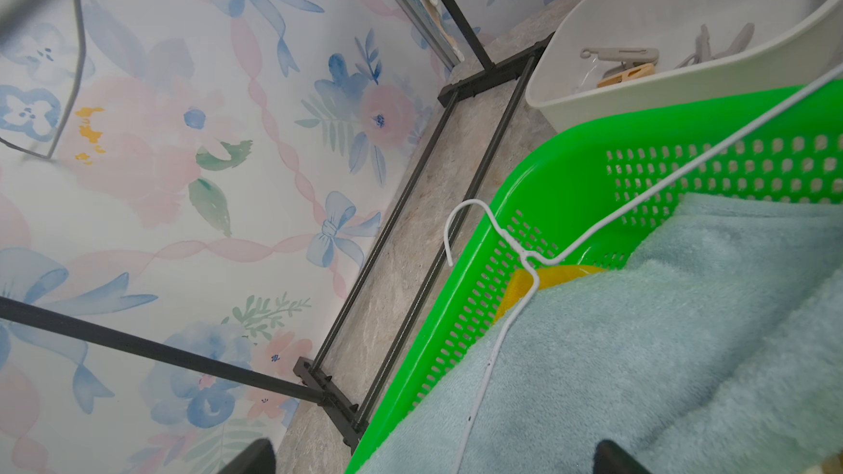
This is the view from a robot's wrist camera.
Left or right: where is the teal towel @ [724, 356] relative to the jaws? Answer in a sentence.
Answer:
The lateral correction needed for the teal towel @ [724, 356] is to the right.
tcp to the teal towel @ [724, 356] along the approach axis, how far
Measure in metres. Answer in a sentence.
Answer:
Projected onto the approach axis, the distance from the fingertips to the teal towel @ [724, 356] comes to 0.045 metres.
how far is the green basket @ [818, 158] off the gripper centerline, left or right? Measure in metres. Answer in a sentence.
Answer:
Laterally, the green basket @ [818, 158] lies away from the gripper tips by 0.180 metres to the right.
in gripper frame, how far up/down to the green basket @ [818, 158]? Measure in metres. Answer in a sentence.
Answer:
The up/down offset of the green basket @ [818, 158] from the tool axis, in the gripper frame, is 0.063 metres up.
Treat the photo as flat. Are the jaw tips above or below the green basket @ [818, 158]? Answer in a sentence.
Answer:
In the photo, the jaw tips are below the green basket @ [818, 158].
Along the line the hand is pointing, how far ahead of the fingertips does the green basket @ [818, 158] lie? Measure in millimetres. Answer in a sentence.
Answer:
Only counting the approach direction, the green basket @ [818, 158] is forward of the fingertip plane by 97 millimetres.
